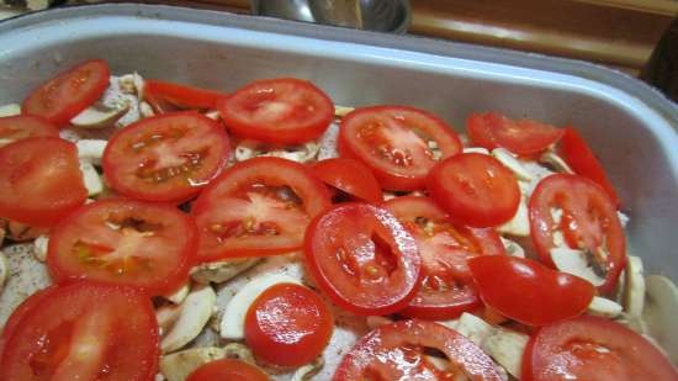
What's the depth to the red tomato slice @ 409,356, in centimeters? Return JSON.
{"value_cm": 36.4}
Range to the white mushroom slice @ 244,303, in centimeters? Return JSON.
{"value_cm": 37.9}
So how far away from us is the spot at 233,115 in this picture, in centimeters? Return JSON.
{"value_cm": 44.4}
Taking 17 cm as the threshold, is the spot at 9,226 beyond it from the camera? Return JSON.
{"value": true}
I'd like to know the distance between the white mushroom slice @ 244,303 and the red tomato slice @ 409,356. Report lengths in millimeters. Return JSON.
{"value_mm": 71}
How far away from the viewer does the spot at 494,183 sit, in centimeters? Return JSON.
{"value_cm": 42.7}
